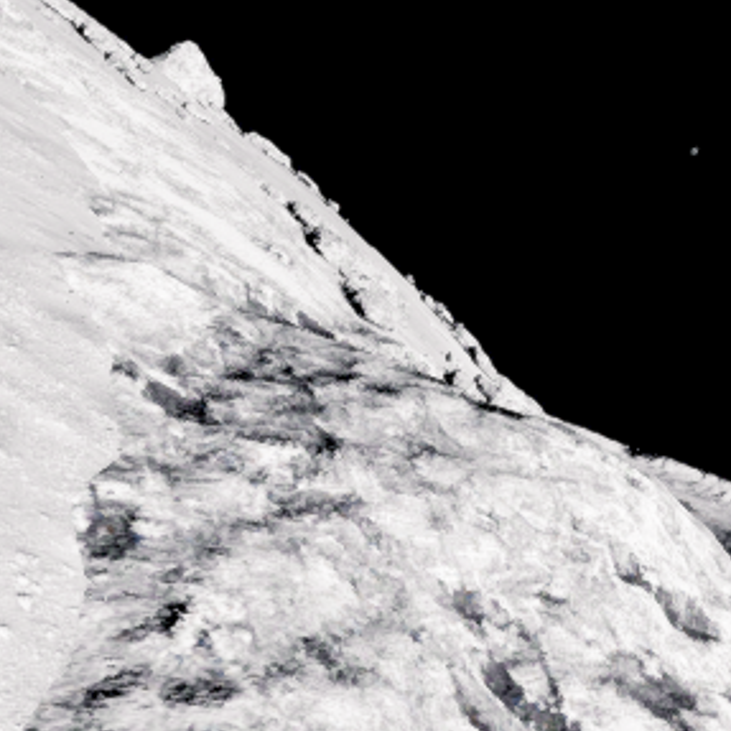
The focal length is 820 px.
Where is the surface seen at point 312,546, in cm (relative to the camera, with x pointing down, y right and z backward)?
(120, -30, -575)

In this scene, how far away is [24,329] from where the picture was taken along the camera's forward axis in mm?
6620

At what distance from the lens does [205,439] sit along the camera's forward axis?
6589mm

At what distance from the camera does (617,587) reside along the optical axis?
7.03 meters

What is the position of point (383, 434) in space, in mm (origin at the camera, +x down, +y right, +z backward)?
(598, 217, -7461)

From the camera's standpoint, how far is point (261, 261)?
1291 centimetres

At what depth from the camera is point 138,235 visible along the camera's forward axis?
10.3 meters

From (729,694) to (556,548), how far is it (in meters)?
1.94

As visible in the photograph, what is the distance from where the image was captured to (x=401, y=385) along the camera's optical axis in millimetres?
8518

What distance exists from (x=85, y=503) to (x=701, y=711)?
488 centimetres

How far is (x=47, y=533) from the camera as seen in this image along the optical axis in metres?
4.94

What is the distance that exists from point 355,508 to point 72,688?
253 cm

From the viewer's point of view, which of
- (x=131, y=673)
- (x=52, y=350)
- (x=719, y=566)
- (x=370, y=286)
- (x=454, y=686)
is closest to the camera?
(x=131, y=673)

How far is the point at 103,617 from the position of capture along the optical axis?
460 cm

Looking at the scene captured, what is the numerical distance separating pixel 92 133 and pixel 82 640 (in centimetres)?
1081

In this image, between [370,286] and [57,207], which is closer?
[57,207]

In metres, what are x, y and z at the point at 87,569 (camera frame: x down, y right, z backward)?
(1.09, -1.45, -4.90)

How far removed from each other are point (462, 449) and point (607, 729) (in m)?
2.75

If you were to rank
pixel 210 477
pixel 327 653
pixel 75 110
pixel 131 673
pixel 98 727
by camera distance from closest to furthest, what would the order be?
pixel 98 727
pixel 131 673
pixel 327 653
pixel 210 477
pixel 75 110

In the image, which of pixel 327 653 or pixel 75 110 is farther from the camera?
pixel 75 110

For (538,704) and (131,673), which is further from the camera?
(538,704)

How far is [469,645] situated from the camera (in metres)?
5.86

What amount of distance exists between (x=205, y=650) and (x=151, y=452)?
6.46 ft
